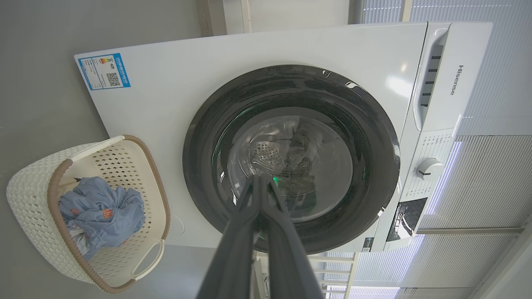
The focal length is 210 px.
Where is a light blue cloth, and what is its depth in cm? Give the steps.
Location: (93, 197)
Opposite edges: (85, 177), (122, 243)
Size in pixels = sqrt((122 - 85)**2 + (243 - 177)**2) = 76 px
Physical size ~ 14.7 cm
Depth = focal length * physical size / size in pixels = 210 * 14.7 / 76 = 40.6 cm
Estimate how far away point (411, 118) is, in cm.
39.1
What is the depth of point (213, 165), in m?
0.452
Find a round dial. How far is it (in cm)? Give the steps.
Location: (431, 167)
Opposite edges: (423, 179), (437, 160)
Size in pixels = sqrt((437 - 423)**2 + (179 - 160)**2) = 24 px
Physical size ~ 5.1 cm
Depth = focal length * physical size / size in pixels = 210 * 5.1 / 24 = 44.6 cm
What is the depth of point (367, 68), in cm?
35.3
